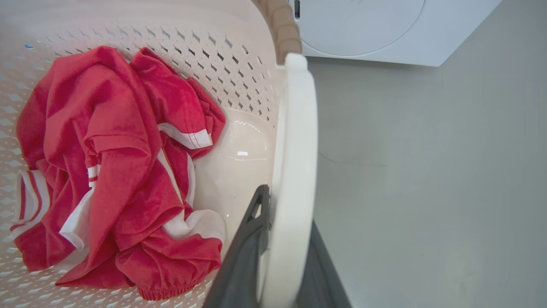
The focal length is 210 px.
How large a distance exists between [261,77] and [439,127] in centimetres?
17.7

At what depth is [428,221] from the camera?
186mm

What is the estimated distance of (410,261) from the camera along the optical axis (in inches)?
7.25

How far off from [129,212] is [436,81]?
11.79 inches

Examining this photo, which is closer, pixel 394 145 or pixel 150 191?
pixel 150 191

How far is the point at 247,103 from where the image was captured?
19.1cm

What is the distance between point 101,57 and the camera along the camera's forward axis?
0.521 ft

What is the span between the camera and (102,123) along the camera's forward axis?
150mm

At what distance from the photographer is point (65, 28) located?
138 mm

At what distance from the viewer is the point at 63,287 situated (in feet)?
0.527

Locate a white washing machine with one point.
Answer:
(385, 30)

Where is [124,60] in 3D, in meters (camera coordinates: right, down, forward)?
(-0.123, -0.077, 0.166)

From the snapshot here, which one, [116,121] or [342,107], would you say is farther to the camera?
[342,107]

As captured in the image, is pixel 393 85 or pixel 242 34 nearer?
pixel 242 34

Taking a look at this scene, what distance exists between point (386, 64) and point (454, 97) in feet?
0.236

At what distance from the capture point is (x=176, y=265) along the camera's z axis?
164 mm

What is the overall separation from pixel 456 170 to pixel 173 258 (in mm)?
260

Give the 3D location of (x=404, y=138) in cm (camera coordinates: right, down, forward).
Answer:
(12.7, -1.5, 19.9)
